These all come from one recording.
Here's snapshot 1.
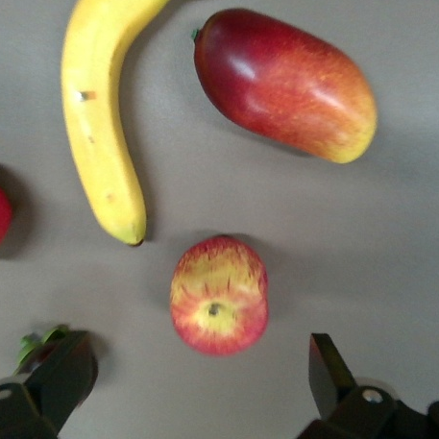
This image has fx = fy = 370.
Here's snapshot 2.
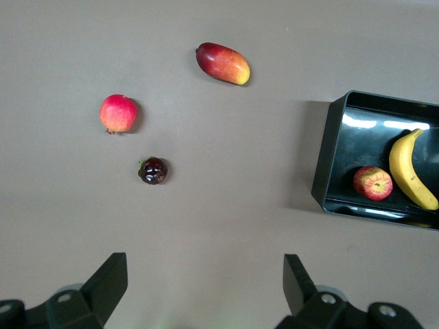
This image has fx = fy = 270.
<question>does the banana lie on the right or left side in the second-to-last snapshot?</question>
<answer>left</answer>
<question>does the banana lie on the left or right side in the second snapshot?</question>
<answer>right</answer>
